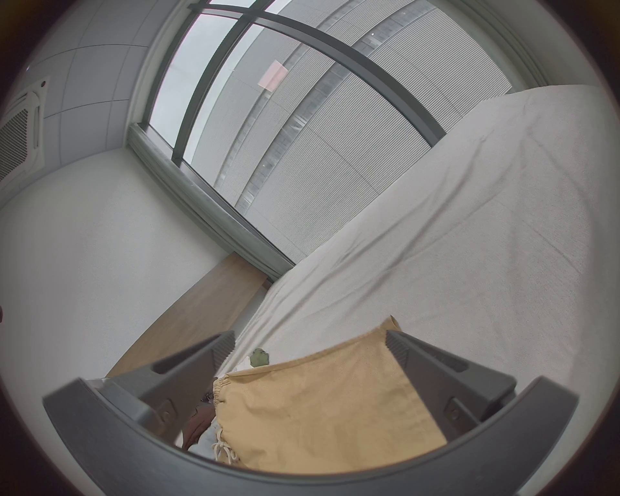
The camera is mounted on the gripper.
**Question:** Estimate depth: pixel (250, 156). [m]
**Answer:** That's 1.126 metres.

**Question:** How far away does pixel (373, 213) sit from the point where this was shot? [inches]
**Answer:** About 28.3 inches from the camera.

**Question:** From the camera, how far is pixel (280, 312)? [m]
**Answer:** Its depth is about 0.716 metres.

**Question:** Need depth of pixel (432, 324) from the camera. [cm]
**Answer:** About 17.3 centimetres from the camera.

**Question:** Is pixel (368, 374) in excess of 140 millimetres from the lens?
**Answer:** Yes

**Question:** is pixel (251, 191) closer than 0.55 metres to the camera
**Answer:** No

